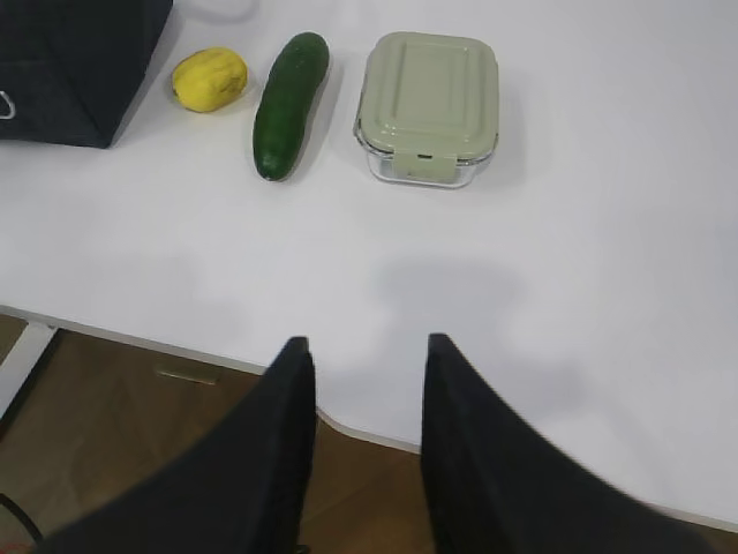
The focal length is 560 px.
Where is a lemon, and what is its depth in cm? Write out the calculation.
Position in the image: (210, 79)
Opposite edges: (173, 92), (247, 67)
Apparent span = √((247 - 173)² + (92 - 67)²) = 78 px
Actual span ≈ 6.5 cm
Distance = focal length · actual span / apparent span = 560 · 6.5 / 78 = 46.7 cm
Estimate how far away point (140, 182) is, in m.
0.439
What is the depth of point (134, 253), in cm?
40.2
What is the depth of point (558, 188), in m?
0.445
